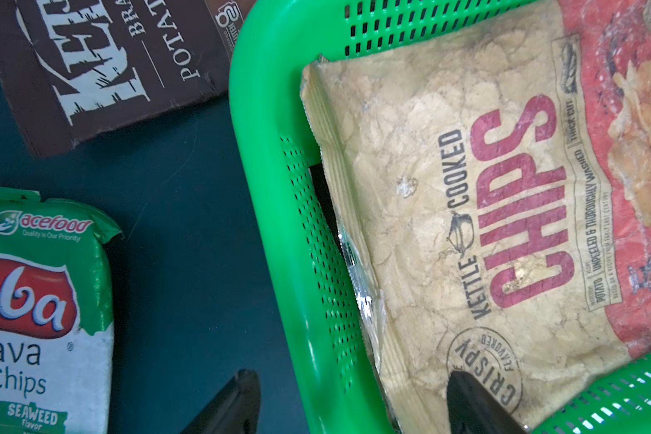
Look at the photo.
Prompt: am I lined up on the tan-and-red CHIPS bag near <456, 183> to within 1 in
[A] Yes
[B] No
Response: [B] No

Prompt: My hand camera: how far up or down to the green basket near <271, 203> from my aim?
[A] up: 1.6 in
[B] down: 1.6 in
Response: [A] up: 1.6 in

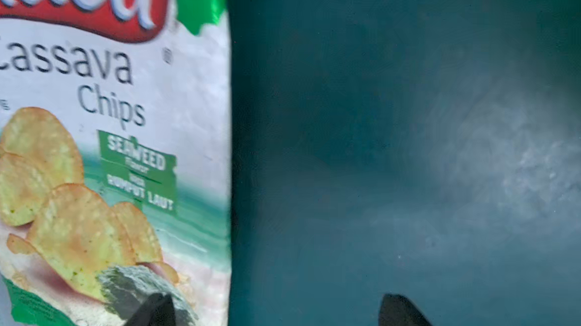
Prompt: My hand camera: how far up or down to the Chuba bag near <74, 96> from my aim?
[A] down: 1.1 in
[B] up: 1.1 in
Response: [B] up: 1.1 in

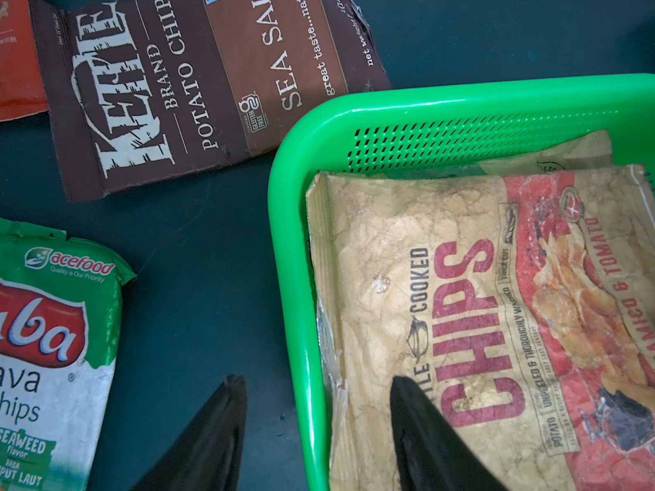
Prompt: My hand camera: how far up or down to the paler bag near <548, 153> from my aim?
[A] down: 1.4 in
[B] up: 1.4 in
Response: [B] up: 1.4 in

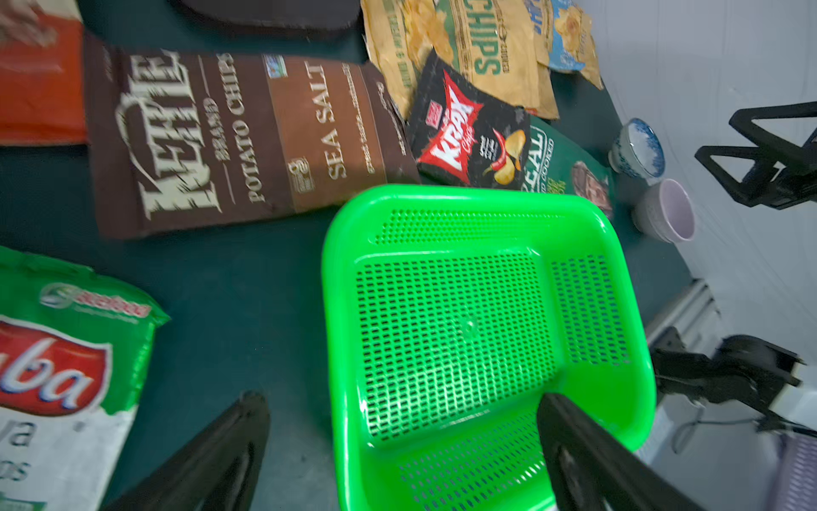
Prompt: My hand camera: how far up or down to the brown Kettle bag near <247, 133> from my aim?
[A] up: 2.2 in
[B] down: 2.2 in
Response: [A] up: 2.2 in

